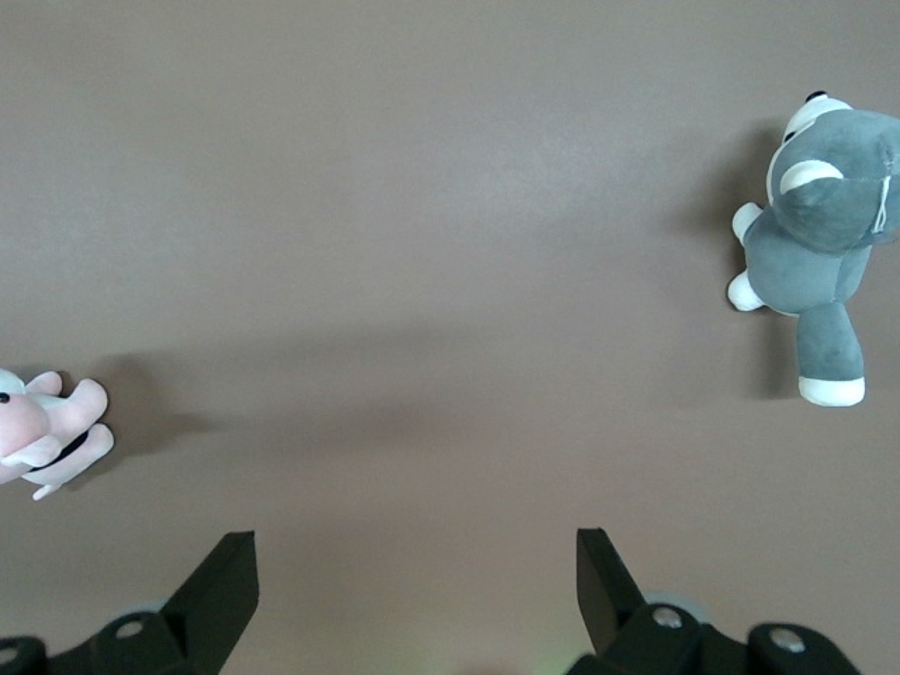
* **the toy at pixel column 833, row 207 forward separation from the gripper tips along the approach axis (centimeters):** 27.7
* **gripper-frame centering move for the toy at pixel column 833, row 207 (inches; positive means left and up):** -12.4, 5.2
